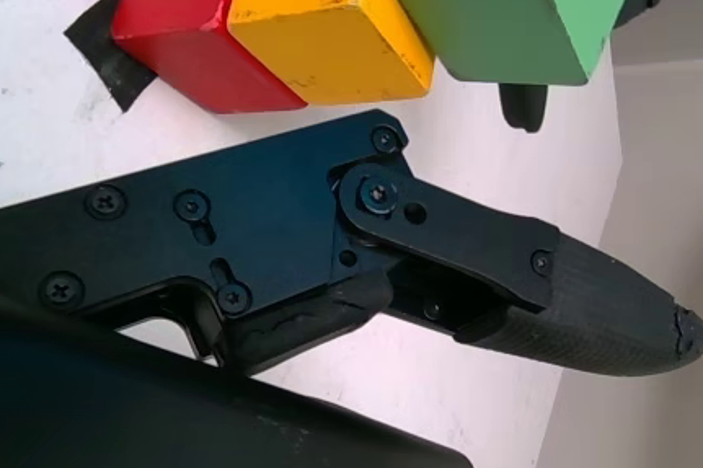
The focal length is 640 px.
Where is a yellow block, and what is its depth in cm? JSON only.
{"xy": [315, 12], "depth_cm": 17.0}
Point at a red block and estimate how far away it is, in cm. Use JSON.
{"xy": [170, 20], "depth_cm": 19.3}
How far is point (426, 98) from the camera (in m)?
0.413
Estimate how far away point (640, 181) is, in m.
1.189
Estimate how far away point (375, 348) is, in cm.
38.6
